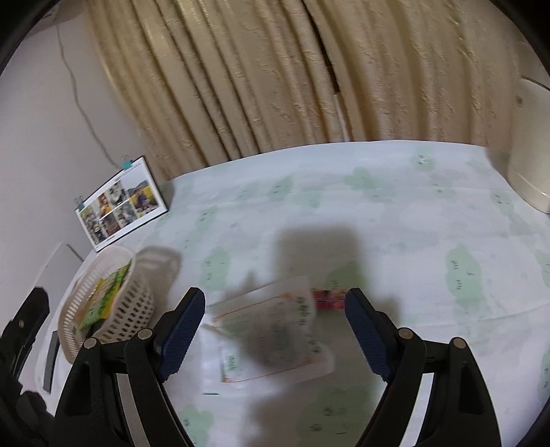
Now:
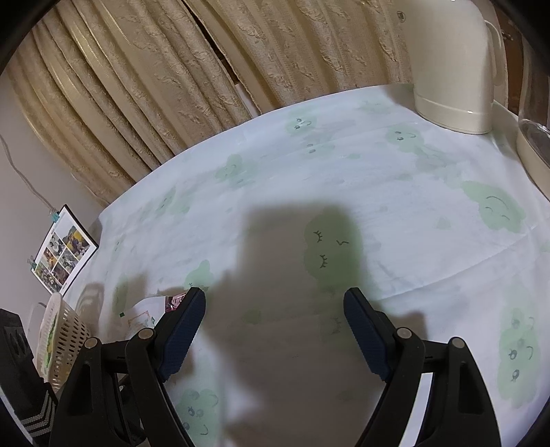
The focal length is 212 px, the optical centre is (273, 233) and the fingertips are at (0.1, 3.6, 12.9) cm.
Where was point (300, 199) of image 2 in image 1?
[439, 231]
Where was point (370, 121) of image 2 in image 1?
[477, 178]
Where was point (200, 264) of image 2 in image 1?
[347, 264]
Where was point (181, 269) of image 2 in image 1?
[321, 264]
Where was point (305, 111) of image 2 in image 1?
[426, 150]
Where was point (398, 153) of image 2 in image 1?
[500, 215]
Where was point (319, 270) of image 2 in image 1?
[456, 291]
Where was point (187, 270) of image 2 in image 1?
[329, 267]
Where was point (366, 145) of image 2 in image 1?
[478, 200]
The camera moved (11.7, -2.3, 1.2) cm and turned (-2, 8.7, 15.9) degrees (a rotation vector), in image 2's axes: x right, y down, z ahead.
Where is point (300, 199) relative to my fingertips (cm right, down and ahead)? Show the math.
Match in image 1: (439, 231)
Lens distortion: too large to triangulate
Depth by eye ≈ 18.9 cm
Right of the camera = (x − centre x) × depth ÷ focal length = (300 − 273) × 18.9 ÷ 212 = 2.4 cm
Down from the camera = (y − centre y) × depth ÷ focal length = (199 − 233) × 18.9 ÷ 212 = -3.0 cm
From the fingertips = (right, down, depth) − fingertips = (2.4, -3.0, 18.9) − (0.1, 3.6, 12.9) = (2.3, -6.6, 6.0) cm
Is that point where the fingertips would close? no
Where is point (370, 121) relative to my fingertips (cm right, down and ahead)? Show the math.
Match in image 1: (477, 178)
Lens distortion: too large to triangulate
Depth by eye ≈ 22.5 cm
Right of the camera ≈ 12.5 cm
Down from the camera ≈ -14.6 cm
From the fingertips = (right, down, depth) − fingertips = (12.5, -14.6, 22.5) − (0.1, 3.6, 12.9) = (12.4, -18.2, 9.6) cm
Is that point where the fingertips would close? no
